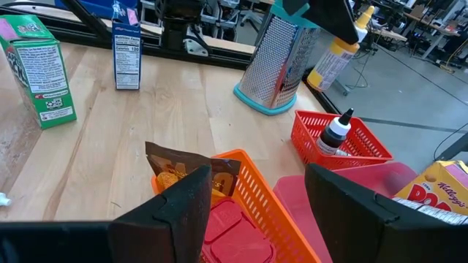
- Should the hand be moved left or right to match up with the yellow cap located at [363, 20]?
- right
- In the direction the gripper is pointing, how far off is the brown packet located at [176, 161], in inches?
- around 3.0 inches
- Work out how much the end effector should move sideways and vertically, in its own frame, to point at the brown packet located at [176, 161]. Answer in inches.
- 2.3 inches left, 1.4 inches down
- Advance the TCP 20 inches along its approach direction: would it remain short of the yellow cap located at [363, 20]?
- no
